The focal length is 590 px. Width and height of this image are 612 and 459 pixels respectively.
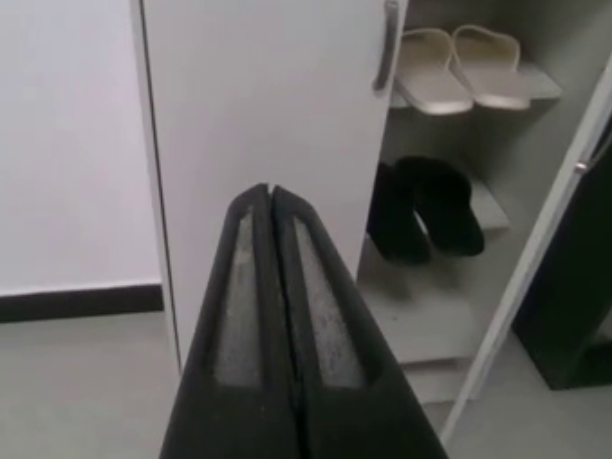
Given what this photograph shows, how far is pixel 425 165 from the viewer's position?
2.603 feet

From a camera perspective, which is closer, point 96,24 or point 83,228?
point 96,24

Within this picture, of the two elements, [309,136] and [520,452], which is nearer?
[309,136]

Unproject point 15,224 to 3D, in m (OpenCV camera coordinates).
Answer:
(-0.415, -0.007, 0.804)

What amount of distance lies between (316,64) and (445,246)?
0.309 metres

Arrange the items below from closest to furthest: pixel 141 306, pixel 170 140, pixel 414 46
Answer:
pixel 170 140
pixel 414 46
pixel 141 306

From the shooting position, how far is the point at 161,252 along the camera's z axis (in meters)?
0.567

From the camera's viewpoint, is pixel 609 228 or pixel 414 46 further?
pixel 609 228

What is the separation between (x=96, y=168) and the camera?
2.539 ft

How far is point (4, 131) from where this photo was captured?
2.323ft

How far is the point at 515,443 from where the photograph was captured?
0.875 m

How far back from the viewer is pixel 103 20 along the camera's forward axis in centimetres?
64.8

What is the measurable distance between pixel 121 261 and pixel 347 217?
17.14 inches

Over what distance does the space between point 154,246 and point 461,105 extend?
0.508 meters

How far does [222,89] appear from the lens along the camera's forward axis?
47.4 centimetres

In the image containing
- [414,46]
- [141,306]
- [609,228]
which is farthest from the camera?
[141,306]

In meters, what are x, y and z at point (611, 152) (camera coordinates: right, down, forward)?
(0.359, -0.092, 0.765)

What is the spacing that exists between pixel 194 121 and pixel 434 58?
0.909 feet

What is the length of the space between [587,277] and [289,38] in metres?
0.560

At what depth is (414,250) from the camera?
2.260ft

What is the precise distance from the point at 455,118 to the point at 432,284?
24.2 cm

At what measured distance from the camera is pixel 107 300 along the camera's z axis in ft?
3.053

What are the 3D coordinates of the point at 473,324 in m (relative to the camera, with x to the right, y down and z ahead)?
(0.228, 0.131, 0.861)
